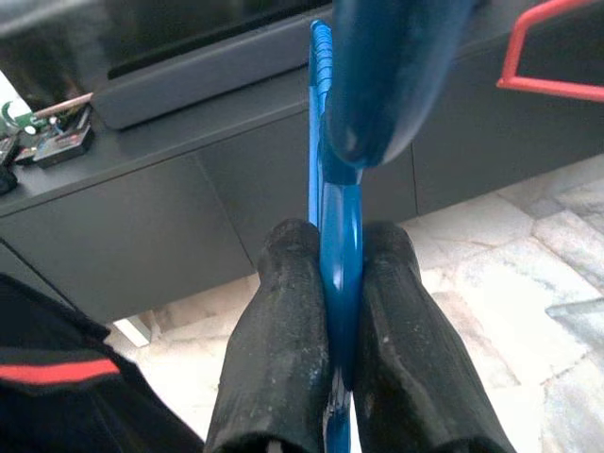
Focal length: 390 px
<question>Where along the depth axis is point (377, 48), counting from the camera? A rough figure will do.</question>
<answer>0.05 m.</answer>
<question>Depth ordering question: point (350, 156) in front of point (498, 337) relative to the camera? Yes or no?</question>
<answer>Yes.</answer>
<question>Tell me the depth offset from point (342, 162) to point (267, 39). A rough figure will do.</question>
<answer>0.63 m.</answer>
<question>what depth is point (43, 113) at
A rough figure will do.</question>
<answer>0.83 m.</answer>
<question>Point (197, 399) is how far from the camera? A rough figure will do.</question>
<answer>0.92 m.</answer>
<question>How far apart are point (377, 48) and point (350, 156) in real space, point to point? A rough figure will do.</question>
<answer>0.02 m.</answer>
